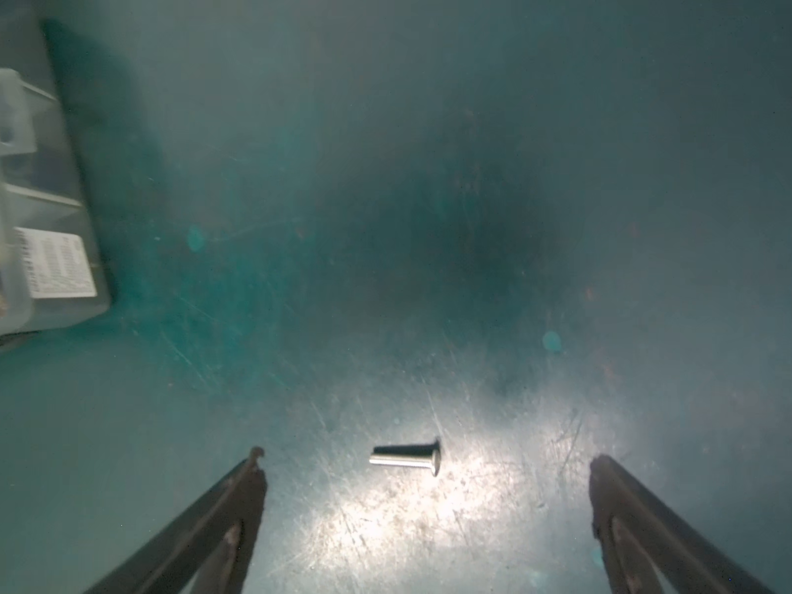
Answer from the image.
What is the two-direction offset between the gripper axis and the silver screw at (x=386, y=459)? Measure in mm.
Shift 19 millimeters left and 73 millimeters down.
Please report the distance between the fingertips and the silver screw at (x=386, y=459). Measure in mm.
Roughly 97 millimeters.
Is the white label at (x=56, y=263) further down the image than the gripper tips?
No.
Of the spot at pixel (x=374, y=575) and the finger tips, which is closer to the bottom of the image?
The spot at pixel (x=374, y=575) is closer to the bottom edge than the finger tips.
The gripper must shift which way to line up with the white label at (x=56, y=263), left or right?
Easy: left.
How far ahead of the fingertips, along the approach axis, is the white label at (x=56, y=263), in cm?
Estimated 10.6 centimeters.
